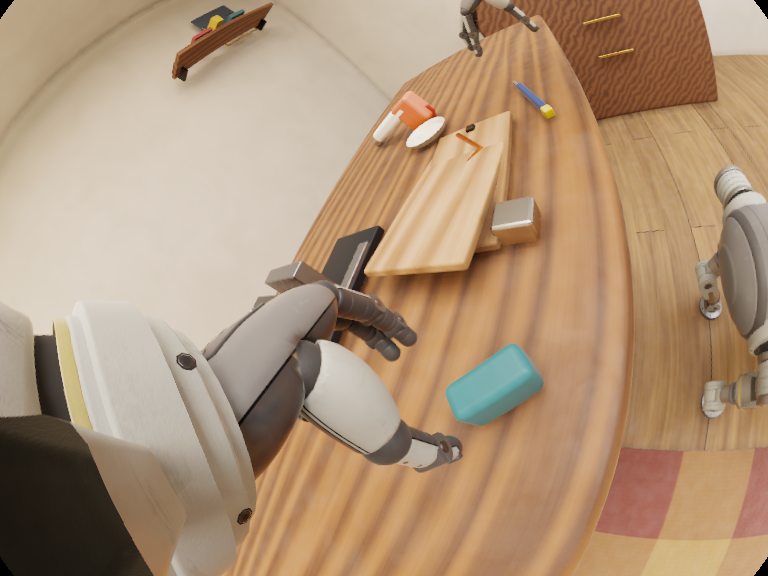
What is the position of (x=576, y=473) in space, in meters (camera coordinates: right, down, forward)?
(0.139, 0.134, 0.140)

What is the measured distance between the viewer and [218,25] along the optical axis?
39.59 inches

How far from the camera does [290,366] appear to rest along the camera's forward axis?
0.219 feet

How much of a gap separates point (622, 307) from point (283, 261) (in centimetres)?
165.0

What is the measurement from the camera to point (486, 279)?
29.5 cm

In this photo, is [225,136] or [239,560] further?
[225,136]

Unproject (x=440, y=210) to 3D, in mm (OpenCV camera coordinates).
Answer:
(73, -100, 349)

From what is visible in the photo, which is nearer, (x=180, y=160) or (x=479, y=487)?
(x=479, y=487)

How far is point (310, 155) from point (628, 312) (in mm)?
1960

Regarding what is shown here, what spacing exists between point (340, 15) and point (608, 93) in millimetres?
2087

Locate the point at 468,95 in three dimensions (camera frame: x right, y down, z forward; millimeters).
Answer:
(216, -493, 585)

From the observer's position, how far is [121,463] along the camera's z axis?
0.01 meters

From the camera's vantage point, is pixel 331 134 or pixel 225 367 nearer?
pixel 225 367

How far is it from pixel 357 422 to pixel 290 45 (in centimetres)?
261.1

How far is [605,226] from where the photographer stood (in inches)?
8.42

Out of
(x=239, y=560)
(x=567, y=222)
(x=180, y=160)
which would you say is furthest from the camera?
(x=180, y=160)

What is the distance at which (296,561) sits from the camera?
9.48 inches

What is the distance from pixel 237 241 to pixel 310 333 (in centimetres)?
157.9

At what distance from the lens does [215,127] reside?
1.29 m

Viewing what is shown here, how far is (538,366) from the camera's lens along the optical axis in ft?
0.68

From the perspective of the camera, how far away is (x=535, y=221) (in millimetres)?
256

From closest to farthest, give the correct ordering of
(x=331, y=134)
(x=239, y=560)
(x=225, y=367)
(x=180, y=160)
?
(x=225, y=367) < (x=239, y=560) < (x=180, y=160) < (x=331, y=134)

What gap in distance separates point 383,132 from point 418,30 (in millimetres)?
1814
